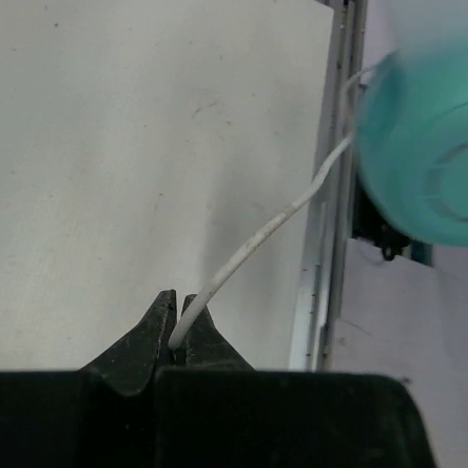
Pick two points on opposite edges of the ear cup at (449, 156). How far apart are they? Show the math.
Physical span ≈ 7.5 cm
Edges: (449, 41), (449, 245)
Apparent span = 245 − 41 = 204 px
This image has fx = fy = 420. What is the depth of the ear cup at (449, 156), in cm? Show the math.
Distance = focal length × physical span / apparent span = 420 × 7.5 / 204 = 15.4 cm
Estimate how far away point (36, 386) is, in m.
0.034
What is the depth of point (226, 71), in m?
0.459
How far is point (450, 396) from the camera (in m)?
0.434
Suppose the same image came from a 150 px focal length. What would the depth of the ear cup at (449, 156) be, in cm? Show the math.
Distance = focal length × physical span / apparent span = 150 × 7.5 / 204 = 5.5 cm
